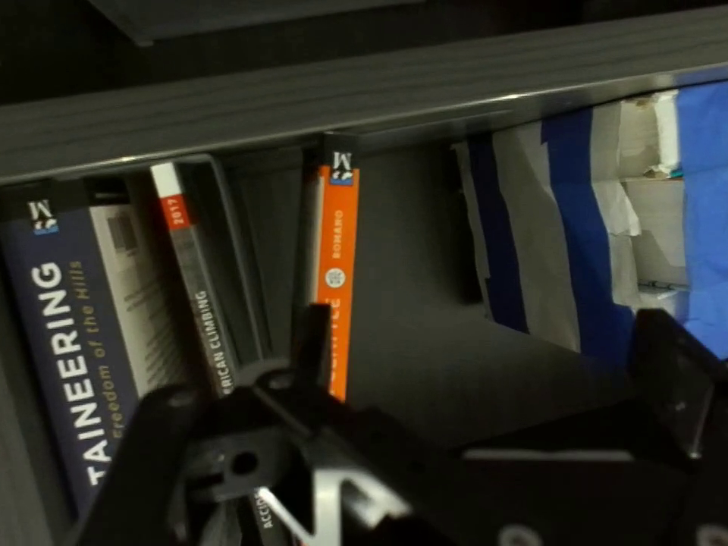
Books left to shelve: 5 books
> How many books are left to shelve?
There are 5 books left to shelve.
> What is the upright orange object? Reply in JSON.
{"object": "book"}
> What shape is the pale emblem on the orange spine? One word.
Round
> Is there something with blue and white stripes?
Yes, on the right.
> Find the distance between the orange-spined book at (338, 253) and point (318, 469). In cm, please. Digits only.
13.2
